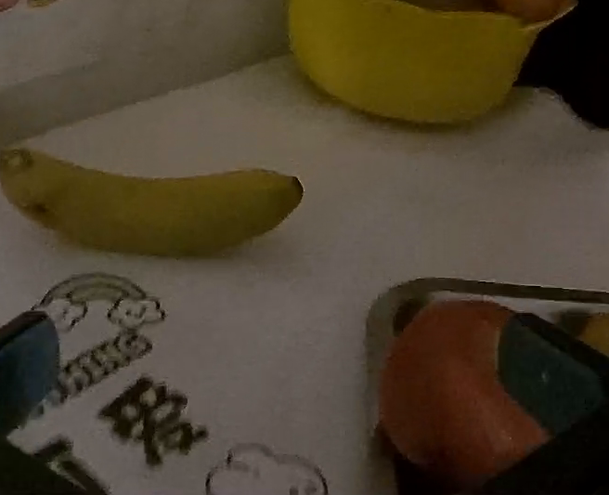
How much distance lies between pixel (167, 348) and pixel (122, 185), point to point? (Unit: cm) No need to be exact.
8 cm

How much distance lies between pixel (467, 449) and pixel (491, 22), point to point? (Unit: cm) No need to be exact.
27 cm

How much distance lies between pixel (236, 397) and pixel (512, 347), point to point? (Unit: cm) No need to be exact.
16 cm

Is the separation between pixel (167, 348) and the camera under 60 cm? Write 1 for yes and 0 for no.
1

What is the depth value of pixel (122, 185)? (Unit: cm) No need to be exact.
31 cm

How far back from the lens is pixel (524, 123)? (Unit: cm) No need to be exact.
51 cm

